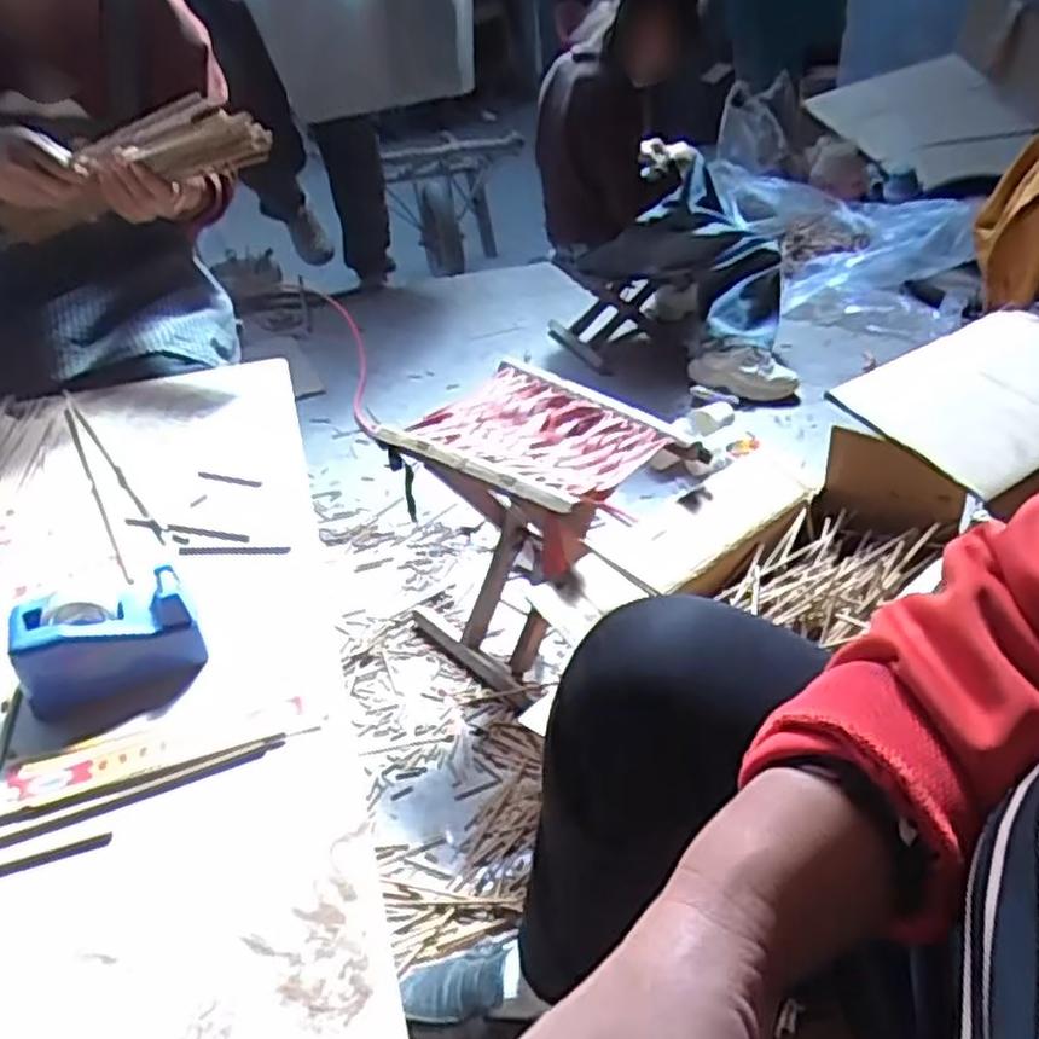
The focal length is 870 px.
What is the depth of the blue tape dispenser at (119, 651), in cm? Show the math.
Edges: (12, 669), (191, 606)
Real size ≈ 11.3 cm
Size in pixels = √((191 − 12)² + (669 − 606)²) = 190 px
Depth = focal length × real size / size in pixels = 870 × 11.3 / 190 = 51.7 cm
